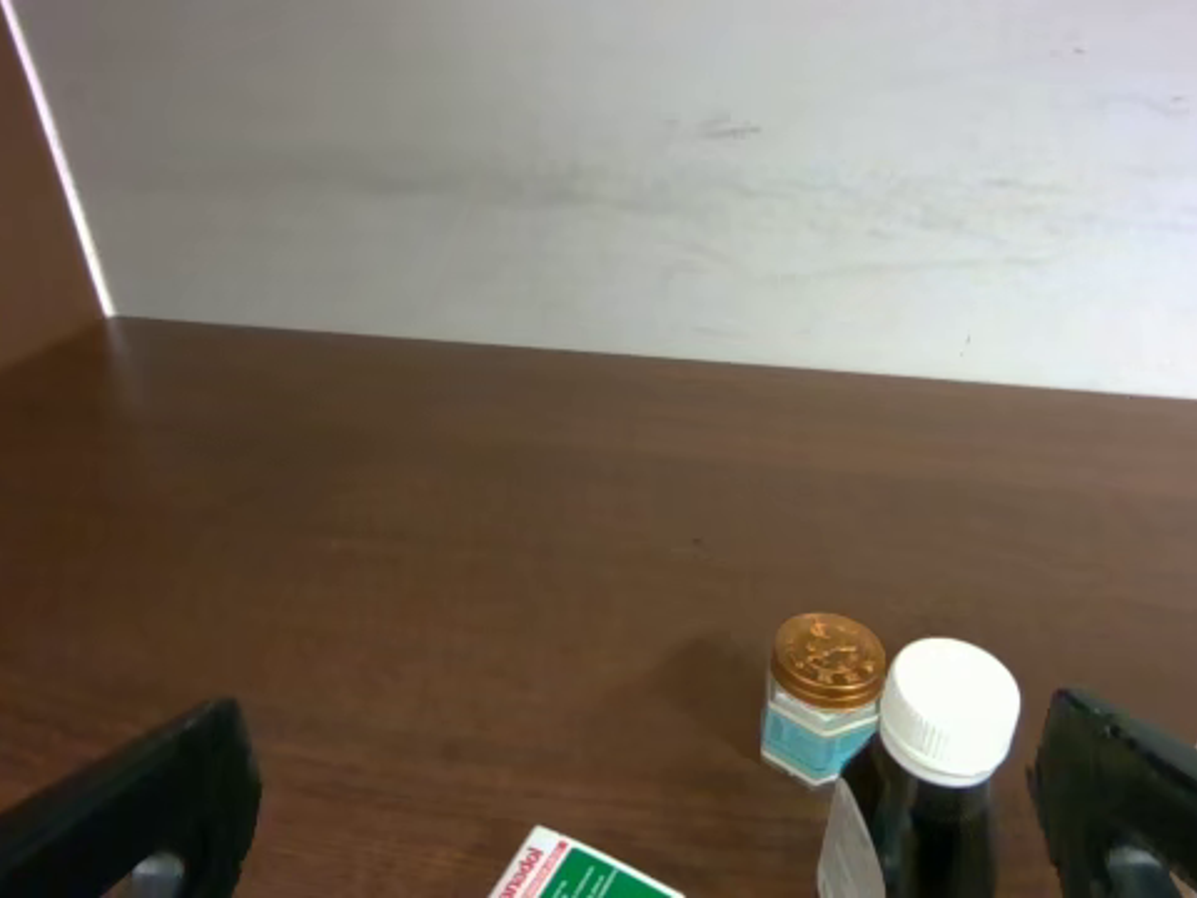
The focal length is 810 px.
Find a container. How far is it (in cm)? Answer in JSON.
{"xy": [826, 672], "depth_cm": 27.5}
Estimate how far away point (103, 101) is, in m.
0.603
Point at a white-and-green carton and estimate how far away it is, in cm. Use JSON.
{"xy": [559, 859], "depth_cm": 23.8}
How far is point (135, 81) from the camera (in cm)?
59.3
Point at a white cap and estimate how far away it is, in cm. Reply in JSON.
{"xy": [953, 699], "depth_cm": 18.8}
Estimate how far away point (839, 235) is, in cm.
57.7
